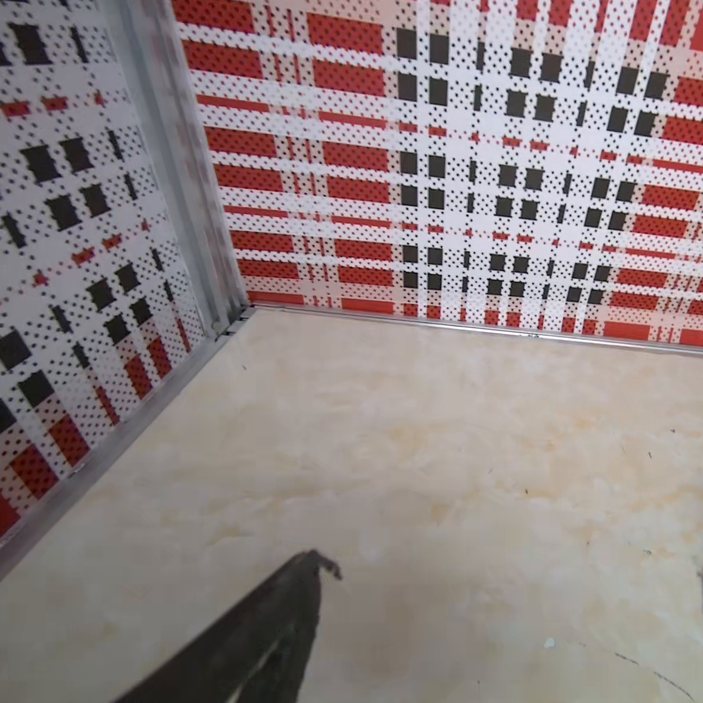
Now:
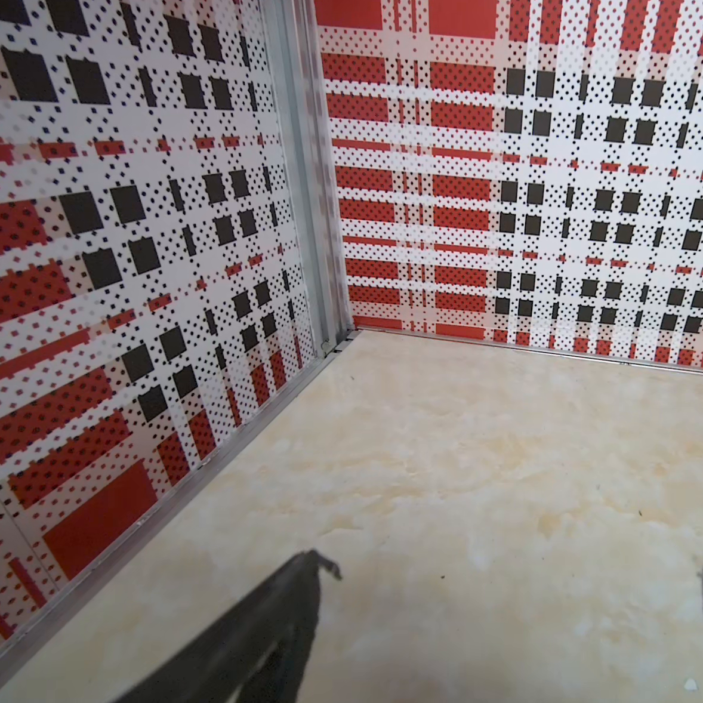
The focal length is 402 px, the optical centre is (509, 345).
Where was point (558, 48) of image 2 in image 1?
[451, 10]
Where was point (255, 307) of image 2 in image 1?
[120, 295]
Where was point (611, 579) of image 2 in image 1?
[493, 556]
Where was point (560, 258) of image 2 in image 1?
[467, 232]
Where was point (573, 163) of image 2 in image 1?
[474, 136]
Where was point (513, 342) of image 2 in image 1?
[424, 316]
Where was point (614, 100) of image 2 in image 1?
[513, 72]
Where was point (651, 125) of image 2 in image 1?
[551, 101]
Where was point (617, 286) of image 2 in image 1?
[525, 261]
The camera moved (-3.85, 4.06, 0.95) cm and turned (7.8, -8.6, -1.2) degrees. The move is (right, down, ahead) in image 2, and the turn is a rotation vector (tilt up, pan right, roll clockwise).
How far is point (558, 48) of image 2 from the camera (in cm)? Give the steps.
In image 1: (451, 10)
Lens distortion: small, but non-square pixels can throw off triangulation
Estimated depth ≈ 40.0 cm
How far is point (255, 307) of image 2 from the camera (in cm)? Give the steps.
In image 1: (120, 295)
Lens distortion: small
With the camera's turn undone = (120, 295) rotated by (-7.8, 8.6, 1.2) degrees = (226, 346)
Shift in y = 346 - 307 = 39 px
Pixels from centre = 346 - 345 = 1 px
Depth = (focal length * move down - pixels from centre * move ahead) / shift = (402 * 4.06 - 1 * 0.95) / 39 = (1632.12 - 0.95) / 39 = 1631.17 / 39 = 41.8 cm
